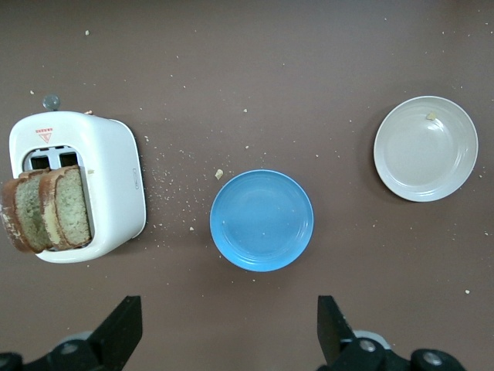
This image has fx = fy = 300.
Turned upside down by a half turn, would the image show the toaster in its right half?
(A) no
(B) yes
(B)
Reading the camera's view from left to right, is the gripper reached before the toaster?
(A) yes
(B) no
(B)
